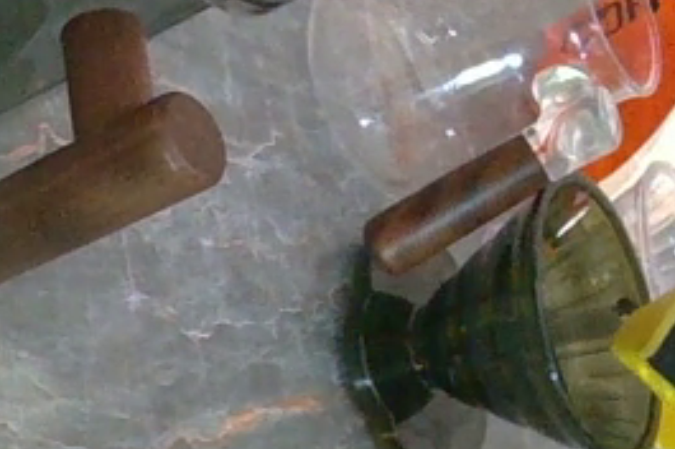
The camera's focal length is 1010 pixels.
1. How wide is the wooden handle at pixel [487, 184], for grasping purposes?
~0.021 m.
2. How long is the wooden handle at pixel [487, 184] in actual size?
~0.061 m.
